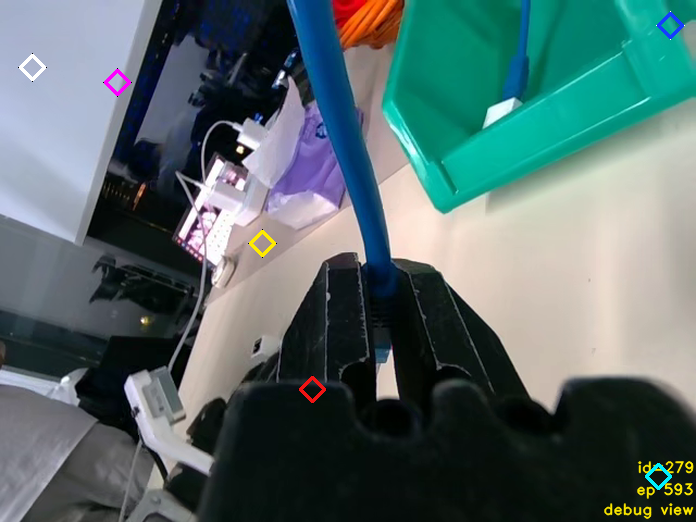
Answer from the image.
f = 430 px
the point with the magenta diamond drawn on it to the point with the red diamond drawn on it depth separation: 80.2 centimeters
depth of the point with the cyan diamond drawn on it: 4.7 centimeters
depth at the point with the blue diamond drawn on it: 13.0 centimeters
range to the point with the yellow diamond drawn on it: 57.8 centimeters
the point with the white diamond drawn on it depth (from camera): 83.8 centimeters
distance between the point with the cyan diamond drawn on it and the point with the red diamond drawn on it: 4.2 centimeters
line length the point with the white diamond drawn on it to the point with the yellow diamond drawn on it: 66.7 centimeters
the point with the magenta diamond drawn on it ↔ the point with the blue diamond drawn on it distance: 96.1 centimeters
